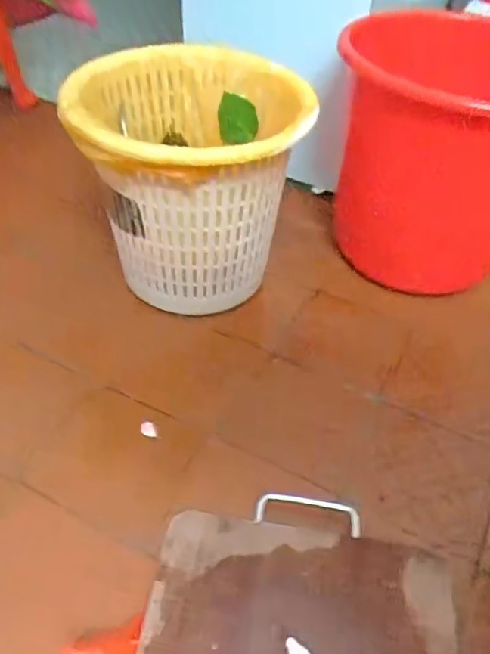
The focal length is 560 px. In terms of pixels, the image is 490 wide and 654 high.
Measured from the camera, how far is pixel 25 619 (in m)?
0.478

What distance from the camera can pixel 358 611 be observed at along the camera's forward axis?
46.8cm

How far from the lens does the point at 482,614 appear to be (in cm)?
50.7

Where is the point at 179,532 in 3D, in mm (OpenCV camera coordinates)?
(-59, 186, 503)

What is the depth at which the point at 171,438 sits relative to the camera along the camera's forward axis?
2.021 feet

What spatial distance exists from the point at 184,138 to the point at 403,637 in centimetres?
69.7

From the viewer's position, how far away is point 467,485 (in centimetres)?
59.5

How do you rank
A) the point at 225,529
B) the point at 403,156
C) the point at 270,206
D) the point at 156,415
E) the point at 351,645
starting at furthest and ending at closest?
the point at 403,156
the point at 270,206
the point at 156,415
the point at 225,529
the point at 351,645

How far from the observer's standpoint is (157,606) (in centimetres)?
46.1

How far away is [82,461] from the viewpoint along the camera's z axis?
58.6cm

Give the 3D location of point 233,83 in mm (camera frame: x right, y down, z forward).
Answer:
(-16, -343, 802)

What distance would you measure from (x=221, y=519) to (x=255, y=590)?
2.79 inches

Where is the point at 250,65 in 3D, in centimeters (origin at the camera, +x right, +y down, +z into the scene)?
(0.8, -33.8, 73.6)

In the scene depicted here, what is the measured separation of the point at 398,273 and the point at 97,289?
609 millimetres

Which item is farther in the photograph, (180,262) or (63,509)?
(180,262)

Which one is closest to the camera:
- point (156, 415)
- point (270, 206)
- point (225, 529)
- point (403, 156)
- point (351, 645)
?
point (351, 645)

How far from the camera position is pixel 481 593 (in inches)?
20.47

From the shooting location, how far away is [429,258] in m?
1.051

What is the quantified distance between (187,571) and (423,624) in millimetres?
206

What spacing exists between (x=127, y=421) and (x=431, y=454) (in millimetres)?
342

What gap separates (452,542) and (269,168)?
0.442 metres

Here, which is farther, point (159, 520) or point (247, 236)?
point (247, 236)

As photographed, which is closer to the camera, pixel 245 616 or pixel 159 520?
pixel 245 616
